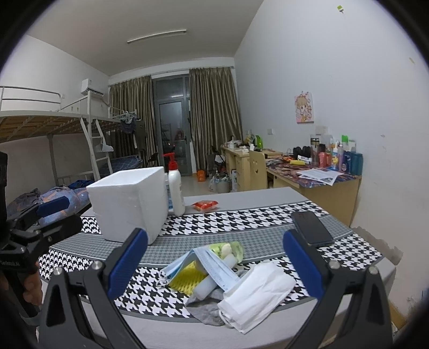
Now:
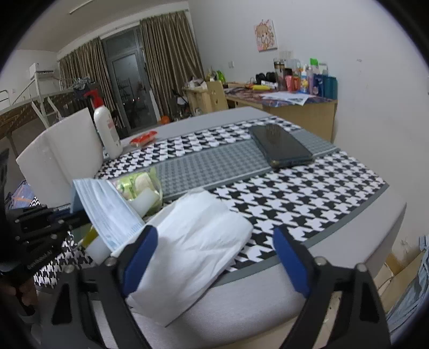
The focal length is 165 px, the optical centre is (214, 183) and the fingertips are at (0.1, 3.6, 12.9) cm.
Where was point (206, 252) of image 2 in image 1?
[274, 293]
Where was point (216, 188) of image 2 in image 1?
[271, 258]
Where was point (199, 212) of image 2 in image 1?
[270, 273]
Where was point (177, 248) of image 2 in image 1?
[260, 290]
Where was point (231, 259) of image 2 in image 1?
[283, 298]
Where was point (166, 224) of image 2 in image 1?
[253, 278]
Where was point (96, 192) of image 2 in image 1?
[207, 255]
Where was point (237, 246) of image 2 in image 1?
[287, 292]
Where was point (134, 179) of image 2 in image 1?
[221, 247]
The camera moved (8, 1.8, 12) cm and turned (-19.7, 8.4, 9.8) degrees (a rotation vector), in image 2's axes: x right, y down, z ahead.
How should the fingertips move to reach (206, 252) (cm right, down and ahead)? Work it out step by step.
Same point in image 1: (274, 293)
Lens distortion: too large to triangulate
Depth by eye ≈ 11.8 cm
Right of the camera ≈ -0.6 cm
Down from the camera ≈ 5.3 cm
From the fingertips = (right, down, depth) - fingertips = (-0.6, 5.3, 11.8) - (0.1, 3.6, 12.9) = (-0.7, 1.7, -1.1) cm
Is that point where the fingertips would close? maybe
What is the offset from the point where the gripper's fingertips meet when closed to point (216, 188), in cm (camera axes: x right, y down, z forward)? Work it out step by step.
Same point in image 1: (271, 258)
Lens distortion: too large to triangulate
Depth by eye ≈ 21.3 cm
Right of the camera = (x - centre x) · depth / focal length = (216 - 214) · 21.3 / 165 = 0.3 cm
Down from the camera = (y - centre y) · depth / focal length = (188 - 183) · 21.3 / 165 = 0.6 cm
From the fingertips = (right, down, depth) - fingertips = (0.3, 0.6, 21.3) - (0.1, 3.6, 12.9) = (0.2, -3.0, 8.4) cm
Is that point where the fingertips would close? no
